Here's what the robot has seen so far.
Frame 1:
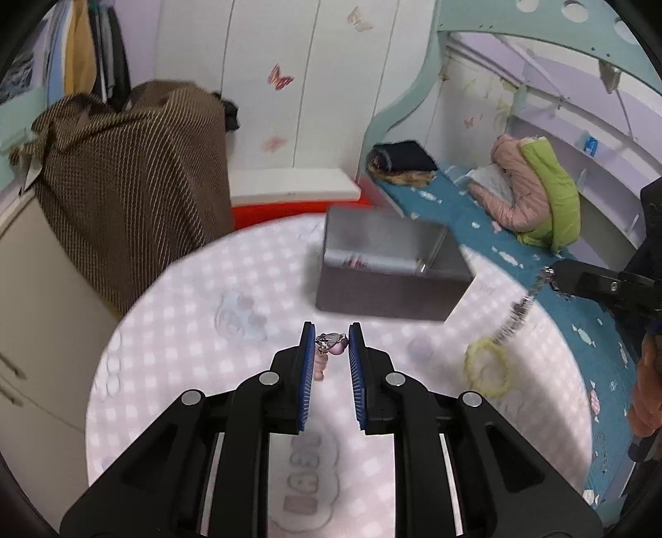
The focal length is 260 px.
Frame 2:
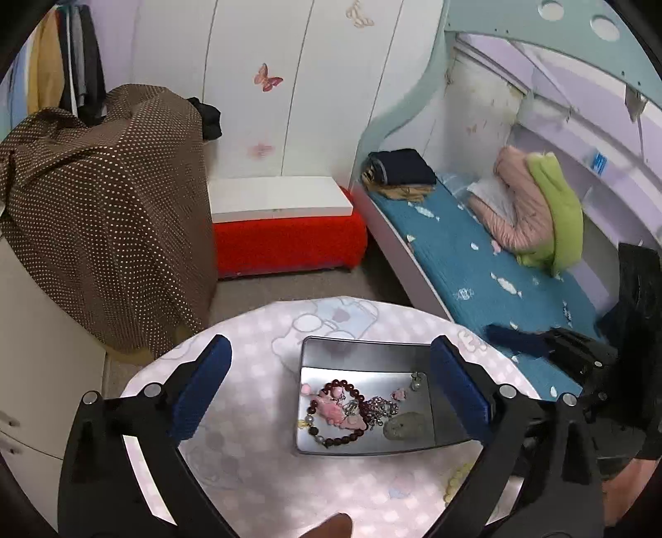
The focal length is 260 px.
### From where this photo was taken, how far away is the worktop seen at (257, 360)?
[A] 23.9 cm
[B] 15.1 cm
[A]

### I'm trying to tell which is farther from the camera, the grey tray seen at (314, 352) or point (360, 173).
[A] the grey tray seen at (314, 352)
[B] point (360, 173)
[B]

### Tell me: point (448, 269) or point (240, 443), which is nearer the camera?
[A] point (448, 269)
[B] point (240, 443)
[B]

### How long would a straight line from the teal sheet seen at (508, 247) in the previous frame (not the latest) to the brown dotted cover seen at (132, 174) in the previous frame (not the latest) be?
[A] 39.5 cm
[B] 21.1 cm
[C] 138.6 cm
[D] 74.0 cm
[C]

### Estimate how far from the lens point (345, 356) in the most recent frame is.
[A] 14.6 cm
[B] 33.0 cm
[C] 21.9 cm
[C]

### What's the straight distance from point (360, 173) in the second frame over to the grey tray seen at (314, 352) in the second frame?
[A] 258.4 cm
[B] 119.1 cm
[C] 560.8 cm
[B]

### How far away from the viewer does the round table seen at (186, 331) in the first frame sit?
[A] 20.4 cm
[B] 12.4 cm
[A]

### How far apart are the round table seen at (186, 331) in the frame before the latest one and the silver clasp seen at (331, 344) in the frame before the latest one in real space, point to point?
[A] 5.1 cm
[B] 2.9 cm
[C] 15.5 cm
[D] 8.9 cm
[C]

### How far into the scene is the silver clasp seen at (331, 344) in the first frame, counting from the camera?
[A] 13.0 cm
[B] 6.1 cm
[A]

